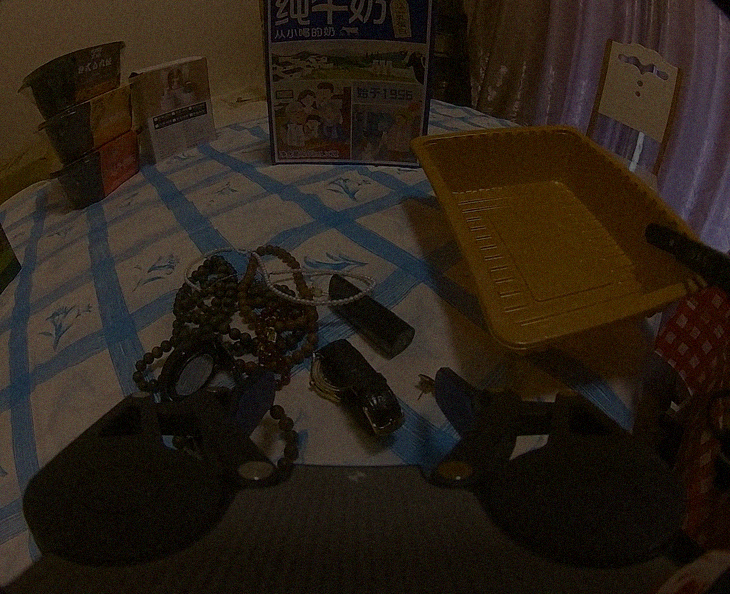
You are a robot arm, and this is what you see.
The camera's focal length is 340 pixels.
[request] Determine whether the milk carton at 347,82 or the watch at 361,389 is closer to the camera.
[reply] the watch
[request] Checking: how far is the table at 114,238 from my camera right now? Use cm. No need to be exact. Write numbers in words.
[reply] thirty-three centimetres
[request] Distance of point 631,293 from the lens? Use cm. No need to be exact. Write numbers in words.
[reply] twenty-two centimetres
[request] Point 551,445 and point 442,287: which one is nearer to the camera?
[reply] point 551,445
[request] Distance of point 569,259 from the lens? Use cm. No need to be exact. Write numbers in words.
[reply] twenty-seven centimetres
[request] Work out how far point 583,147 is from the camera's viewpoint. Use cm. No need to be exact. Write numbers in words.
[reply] twenty-nine centimetres
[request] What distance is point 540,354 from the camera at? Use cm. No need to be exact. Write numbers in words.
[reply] twenty-one centimetres
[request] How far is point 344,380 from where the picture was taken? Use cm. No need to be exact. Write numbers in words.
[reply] eighteen centimetres
